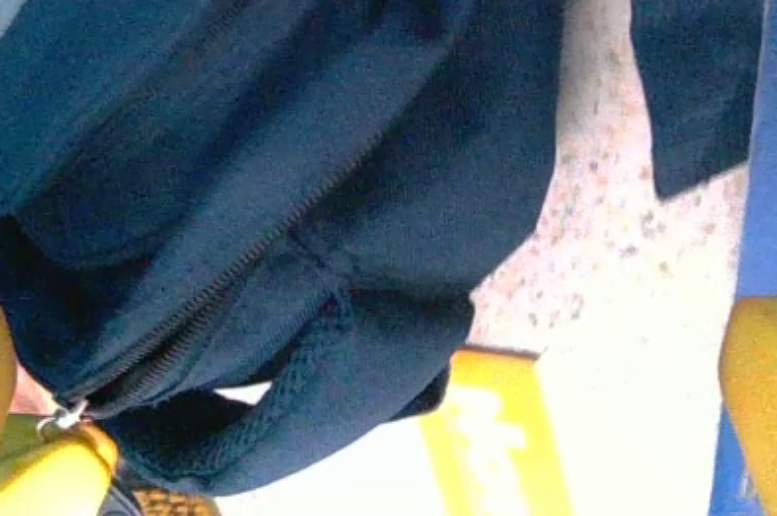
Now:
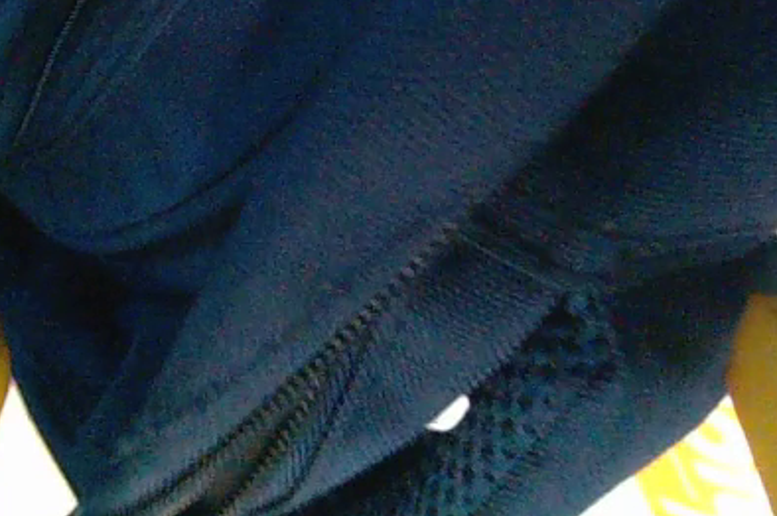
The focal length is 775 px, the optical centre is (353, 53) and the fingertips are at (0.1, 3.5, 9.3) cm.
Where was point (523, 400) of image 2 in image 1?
[312, 344]
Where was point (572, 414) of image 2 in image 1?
[333, 350]
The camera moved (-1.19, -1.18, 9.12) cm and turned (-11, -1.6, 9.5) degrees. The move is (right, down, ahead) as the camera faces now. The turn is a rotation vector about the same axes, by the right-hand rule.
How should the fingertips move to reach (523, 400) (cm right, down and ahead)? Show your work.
In image 1: (312, 344)
Lens distortion: small
Corrected for the turn = (312, 344) rotated by (11, 1.6, -9.5) degrees = (369, 185)
Disparity in y = 185 - 400 = -215 px
Pixels from centre = 185 - 53 = 132 px
Depth = (focal length × move down - pixels from centre × move ahead) / disparity = (775 × (-1.18) - 132 × 9.12) / (-215) = (-914.5 - 1203.84) / (-215) = -2118.34 / (-215) = 9.9 cm
Right of the camera = (x - centre x) × depth / focal length = (523 - 353) × 9.9 / 775 = 2.2 cm
Down from the camera = (y - centre y) × depth / focal length = (400 - 53) × 9.9 / 775 = 4.4 cm
From the fingertips = (right, down, depth) - fingertips = (2.2, 4.4, 9.9) - (0.1, 3.5, 9.3) = (2.1, 0.9, 0.6) cm
Between the fingers? maybe
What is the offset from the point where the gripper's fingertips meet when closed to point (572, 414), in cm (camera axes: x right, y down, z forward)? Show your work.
In image 1: (333, 350)
Lens distortion: small
Corrected for the turn = (333, 350) rotated by (11, 1.6, -9.5) degrees = (390, 187)
Disparity in y = 187 - 414 = -227 px
Pixels from centre = 187 - 53 = 134 px
Depth = (focal length × move down - pixels from centre × move ahead) / disparity = (775 × (-1.18) - 134 × 9.12) / (-227) = (-914.5 - 1222.08) / (-227) = -2136.58 / (-227) = 9.4 cm
Right of the camera = (x - centre x) × depth / focal length = (572 - 353) × 9.4 / 775 = 2.7 cm
Down from the camera = (y - centre y) × depth / focal length = (414 - 53) × 9.4 / 775 = 4.4 cm
From the fingertips = (right, down, depth) - fingertips = (2.7, 4.4, 9.4) - (0.1, 3.5, 9.3) = (2.6, 0.9, 0.1) cm
Between the fingers? maybe
